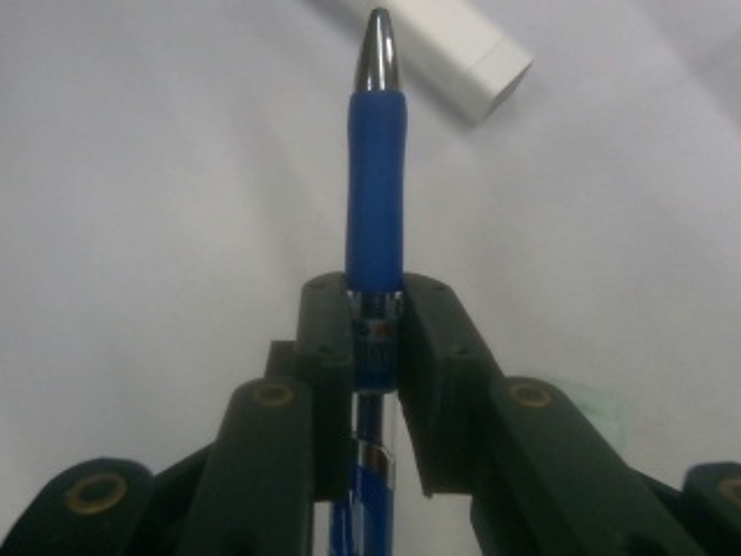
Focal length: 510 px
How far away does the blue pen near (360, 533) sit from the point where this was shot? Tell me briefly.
0.088 metres, roughly.
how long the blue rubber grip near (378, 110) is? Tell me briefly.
Around 0.033 metres, longest side.
